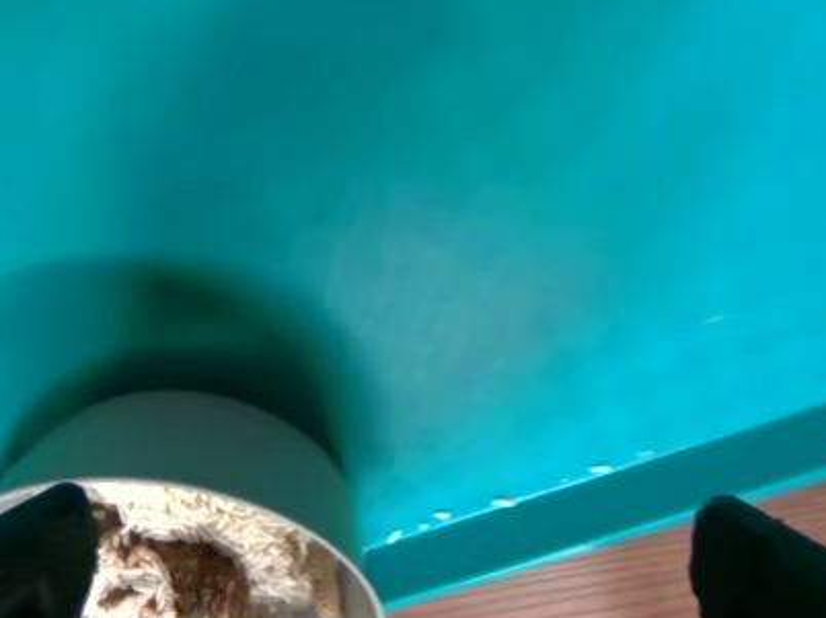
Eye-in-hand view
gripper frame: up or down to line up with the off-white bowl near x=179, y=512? Down.
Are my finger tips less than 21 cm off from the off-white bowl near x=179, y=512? Yes.
